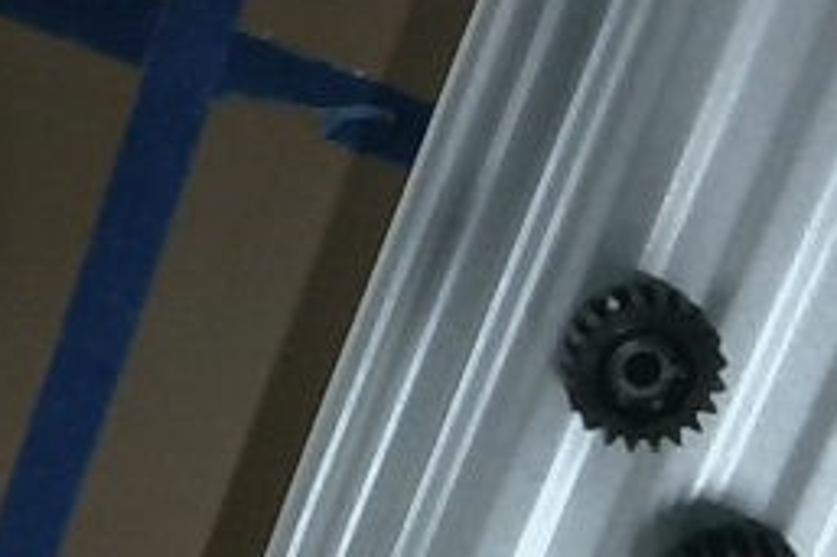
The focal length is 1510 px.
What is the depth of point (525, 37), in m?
0.195
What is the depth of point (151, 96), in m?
0.201
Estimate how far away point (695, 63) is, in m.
0.197
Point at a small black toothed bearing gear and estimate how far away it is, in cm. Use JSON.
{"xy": [646, 363], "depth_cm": 19.5}
